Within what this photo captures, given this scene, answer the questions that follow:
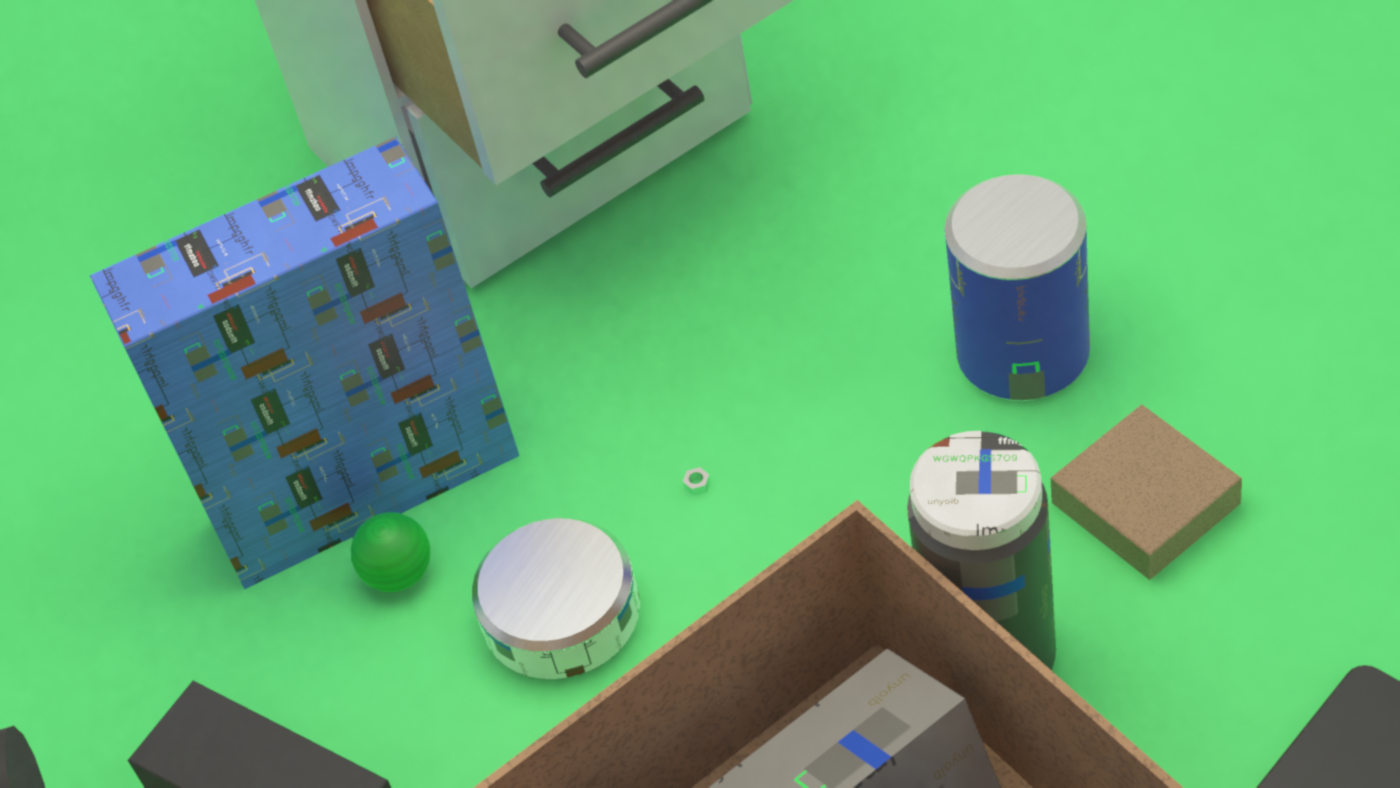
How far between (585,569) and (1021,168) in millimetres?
383

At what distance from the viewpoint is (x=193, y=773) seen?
1.24 m

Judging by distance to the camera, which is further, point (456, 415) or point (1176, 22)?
point (1176, 22)

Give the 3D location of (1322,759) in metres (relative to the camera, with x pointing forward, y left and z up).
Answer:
(1.200, -0.300, -0.176)

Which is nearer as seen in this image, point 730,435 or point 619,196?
point 730,435

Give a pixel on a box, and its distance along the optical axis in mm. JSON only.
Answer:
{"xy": [1146, 491], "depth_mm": 1294}

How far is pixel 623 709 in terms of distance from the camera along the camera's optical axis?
1.16 m

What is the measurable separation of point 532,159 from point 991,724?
379 millimetres

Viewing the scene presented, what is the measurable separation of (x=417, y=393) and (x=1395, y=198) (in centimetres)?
56.8

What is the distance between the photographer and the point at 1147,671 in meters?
1.25

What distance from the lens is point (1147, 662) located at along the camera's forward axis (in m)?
1.26

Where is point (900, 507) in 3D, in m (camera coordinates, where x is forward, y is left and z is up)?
(1.339, -0.108, -0.061)

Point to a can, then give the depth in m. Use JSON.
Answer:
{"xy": [556, 598], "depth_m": 1.290}

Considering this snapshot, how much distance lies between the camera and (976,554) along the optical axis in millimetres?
1151

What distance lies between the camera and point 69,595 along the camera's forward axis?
138.1 centimetres

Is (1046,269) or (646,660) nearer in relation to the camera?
(646,660)

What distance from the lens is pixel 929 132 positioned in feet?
4.96

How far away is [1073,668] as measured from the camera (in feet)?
4.14

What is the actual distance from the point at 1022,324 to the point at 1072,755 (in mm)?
263
